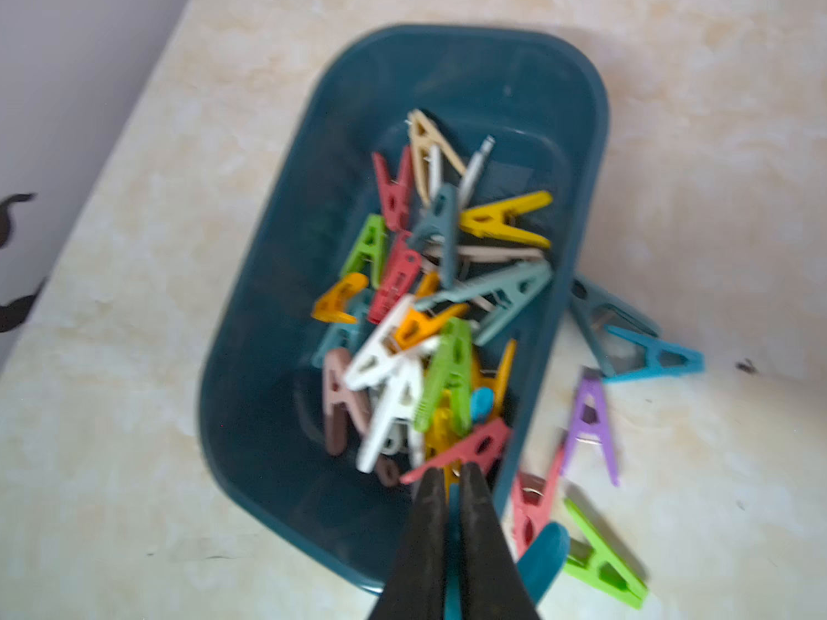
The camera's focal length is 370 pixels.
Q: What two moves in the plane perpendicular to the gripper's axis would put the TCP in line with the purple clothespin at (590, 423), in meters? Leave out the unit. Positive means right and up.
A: 0.069, -0.061
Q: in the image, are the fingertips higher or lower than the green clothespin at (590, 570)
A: higher
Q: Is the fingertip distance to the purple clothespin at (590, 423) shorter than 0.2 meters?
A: yes
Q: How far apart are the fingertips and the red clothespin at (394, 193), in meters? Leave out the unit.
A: 0.188
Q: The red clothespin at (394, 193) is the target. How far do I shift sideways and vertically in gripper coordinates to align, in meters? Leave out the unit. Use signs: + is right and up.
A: -0.043, 0.027
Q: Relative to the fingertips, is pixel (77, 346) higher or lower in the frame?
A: higher
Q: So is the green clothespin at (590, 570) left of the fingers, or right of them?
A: right
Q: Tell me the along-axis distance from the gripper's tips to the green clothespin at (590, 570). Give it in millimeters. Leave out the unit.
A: 40
